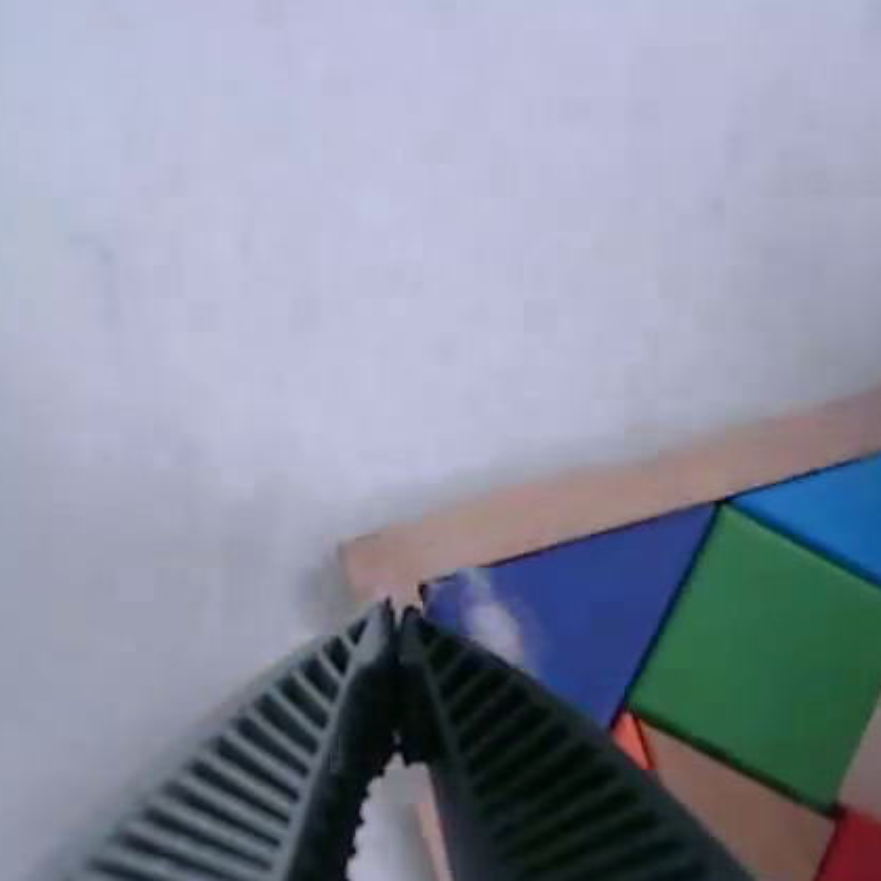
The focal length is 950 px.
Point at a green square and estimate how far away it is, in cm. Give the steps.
Location: (772, 661)
Edge pixels: (675, 607), (873, 706)
Size in pixels = √((873 - 675)² + (706 - 607)²) = 221 px
Physical size ≈ 3.2 cm
Distance from the camera = focal length × physical size / size in pixels = 950 × 3.2 / 221 = 13.8 cm
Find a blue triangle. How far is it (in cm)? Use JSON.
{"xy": [879, 514], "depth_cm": 14.3}
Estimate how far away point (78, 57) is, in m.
0.15
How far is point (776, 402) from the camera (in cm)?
15.1
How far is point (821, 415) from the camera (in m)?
0.14
